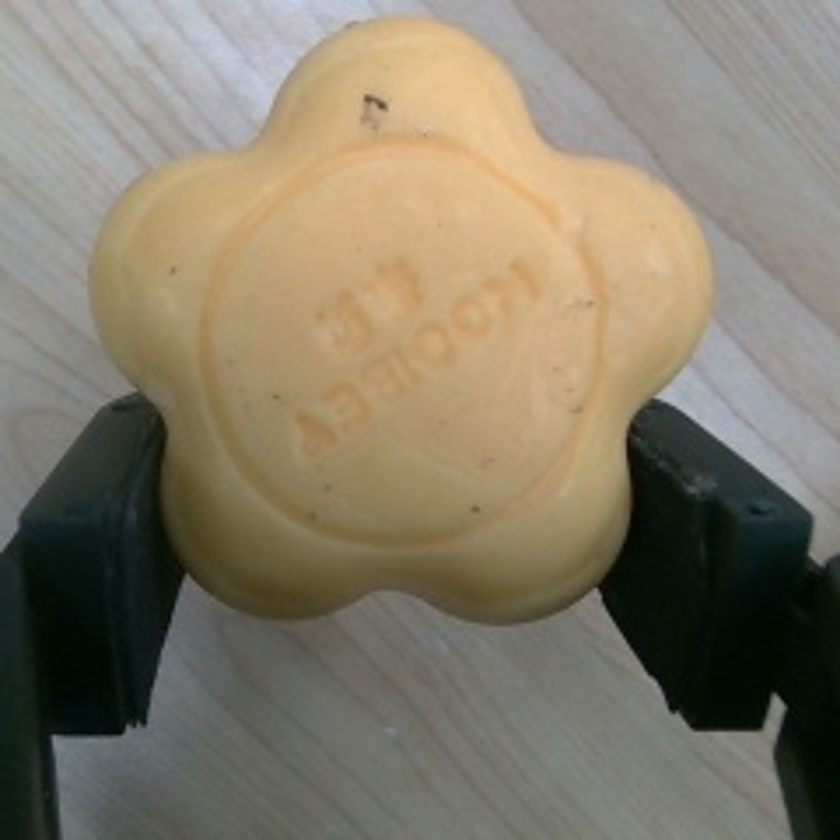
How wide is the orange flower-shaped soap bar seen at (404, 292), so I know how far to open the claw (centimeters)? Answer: approximately 6.0 centimeters
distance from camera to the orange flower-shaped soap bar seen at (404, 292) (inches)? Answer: approximately 2.7 inches
